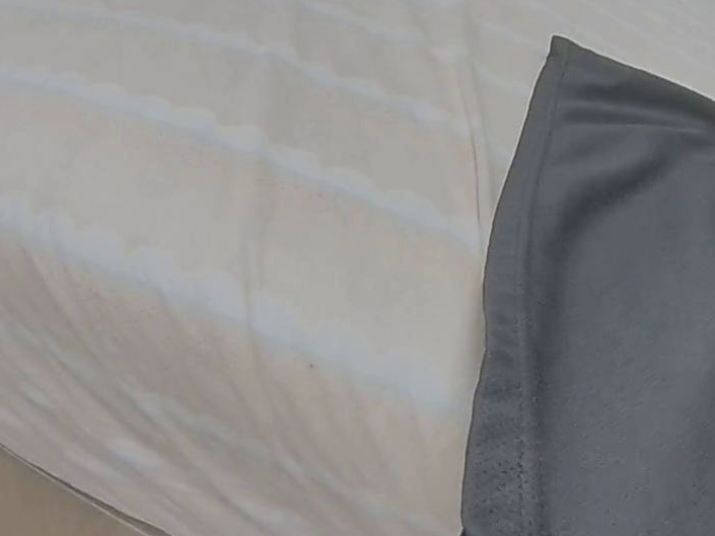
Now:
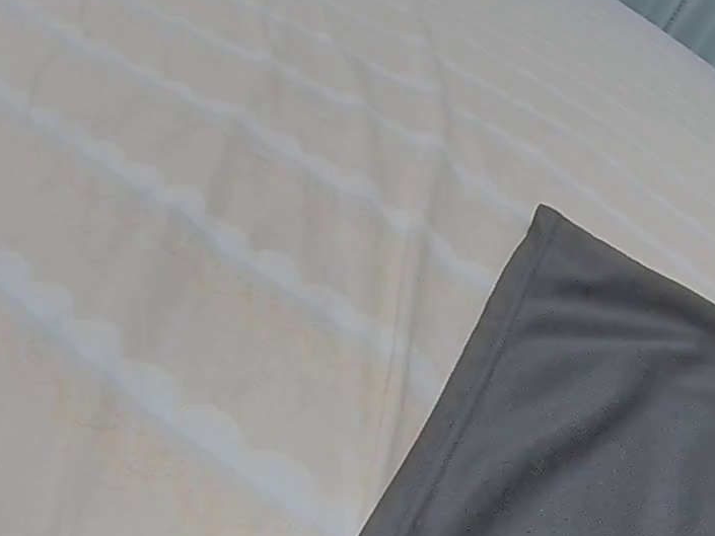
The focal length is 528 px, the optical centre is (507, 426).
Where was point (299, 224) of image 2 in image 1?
[370, 61]
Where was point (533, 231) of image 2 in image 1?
[553, 55]
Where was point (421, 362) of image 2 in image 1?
[491, 140]
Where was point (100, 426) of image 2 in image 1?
[261, 188]
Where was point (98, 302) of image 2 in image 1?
[233, 117]
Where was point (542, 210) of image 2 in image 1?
[556, 39]
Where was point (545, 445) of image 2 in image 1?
[599, 184]
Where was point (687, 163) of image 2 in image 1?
[667, 12]
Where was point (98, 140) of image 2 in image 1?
[184, 25]
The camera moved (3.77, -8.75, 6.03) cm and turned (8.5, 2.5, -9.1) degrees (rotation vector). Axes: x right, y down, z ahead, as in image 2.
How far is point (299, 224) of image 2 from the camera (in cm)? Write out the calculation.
Same point in image 1: (370, 61)
Lens distortion: too large to triangulate
Depth by eye ≈ 23.2 cm
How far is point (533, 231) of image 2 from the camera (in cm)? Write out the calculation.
Same point in image 1: (553, 55)
Lens distortion: too large to triangulate
Depth by eye ≈ 29.8 cm
